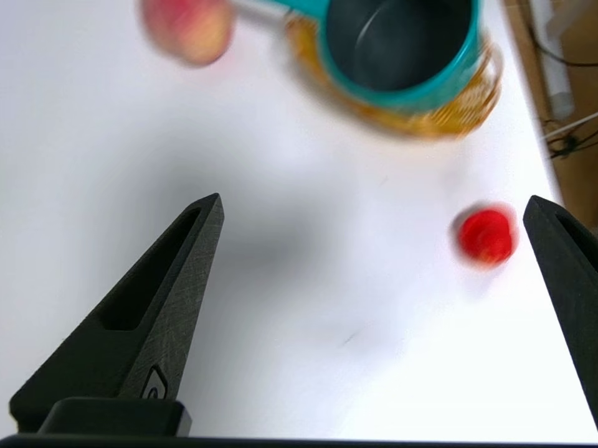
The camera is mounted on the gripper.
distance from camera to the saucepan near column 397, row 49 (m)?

Estimated at 0.324 m.

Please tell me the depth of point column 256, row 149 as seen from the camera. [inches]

It's roughly 13.9 in from the lens.

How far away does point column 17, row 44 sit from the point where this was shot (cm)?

About 38.1 cm.

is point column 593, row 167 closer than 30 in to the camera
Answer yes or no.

No.

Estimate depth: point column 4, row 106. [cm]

About 36.9 cm from the camera.

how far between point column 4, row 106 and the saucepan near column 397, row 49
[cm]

33.6 cm or so.

